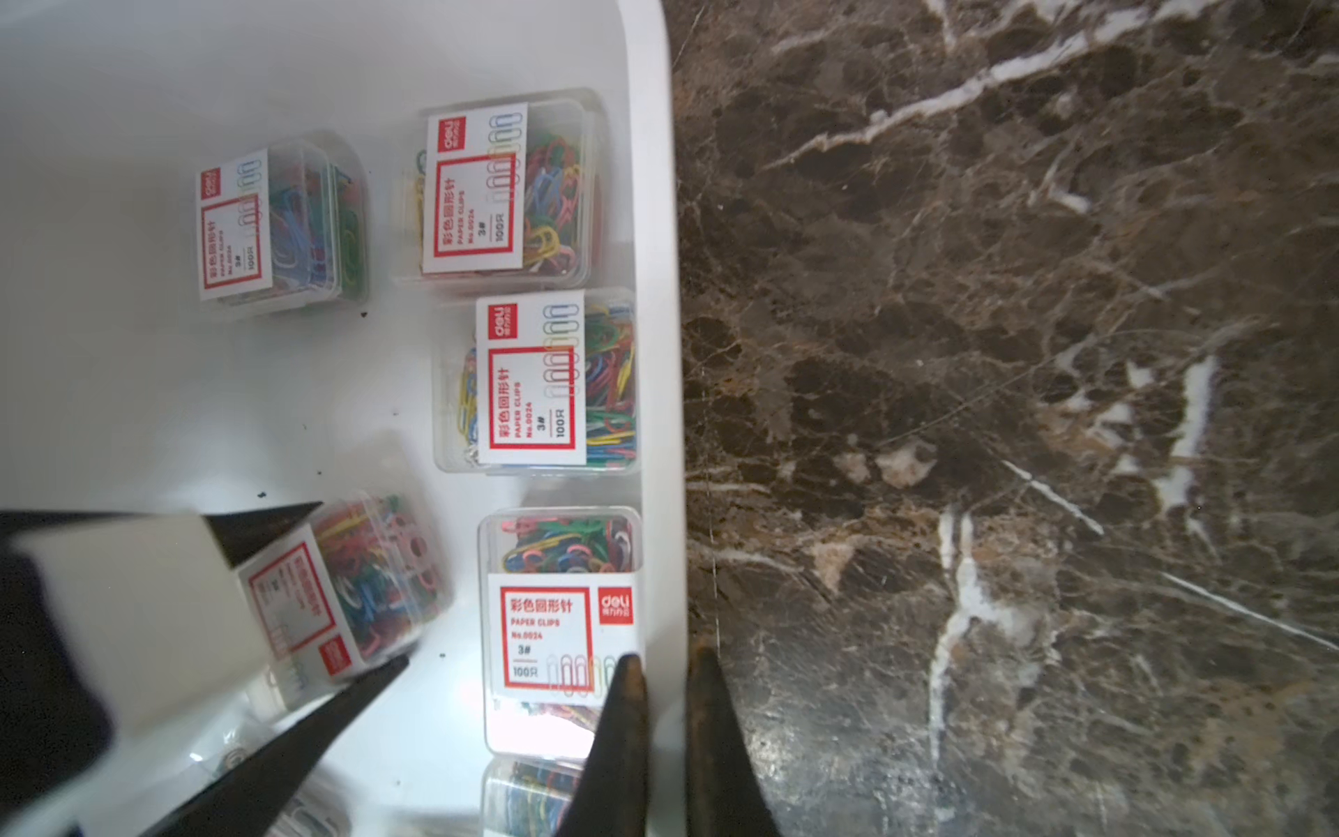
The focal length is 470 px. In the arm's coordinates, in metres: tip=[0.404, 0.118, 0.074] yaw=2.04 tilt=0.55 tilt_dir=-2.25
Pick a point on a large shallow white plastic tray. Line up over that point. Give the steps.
Large shallow white plastic tray: at (192, 443)
Going straight down, the gripper lands at: (715, 588)
Offset right in the image: about -0.223 m
Offset up in the image: about 0.041 m
Image right, in the arm's axes = (cos(yaw), sin(yaw)) = (cos(2.04), sin(2.04)) = (-0.452, 0.892)
Image up, in the arm's axes = (-sin(yaw), cos(yaw)) = (-0.892, -0.452)
Move = offset right * image right + offset up * image up = -0.223 * (-0.452, 0.892) + 0.041 * (-0.892, -0.452) = (0.064, -0.217) m
Goal = tip + move = (0.404, 0.118) + (0.064, -0.217) = (0.468, -0.099) m
Distance to move = sqrt(0.064^2 + (-0.217)^2) = 0.226 m
Lined up already (within 0.02 m)? 0.226 >= 0.02, so no
